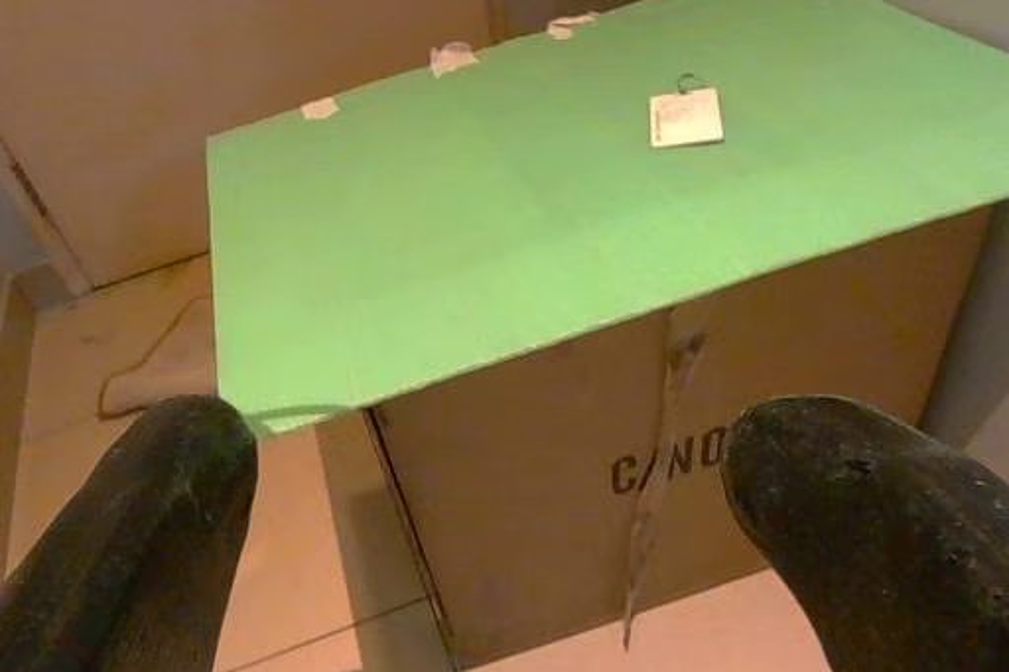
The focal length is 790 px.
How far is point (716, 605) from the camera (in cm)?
85.0
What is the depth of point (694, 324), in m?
0.577
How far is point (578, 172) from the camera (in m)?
0.586
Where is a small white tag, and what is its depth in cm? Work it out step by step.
Location: (682, 115)
Edge pixels: (650, 113), (720, 108)
Span in the image = √((720 − 650)² + (113 − 108)²) = 70 px
Physical span ≈ 5.2 cm
Depth = focal length × physical span / span in the image = 790 × 5.2 / 70 = 58.7 cm
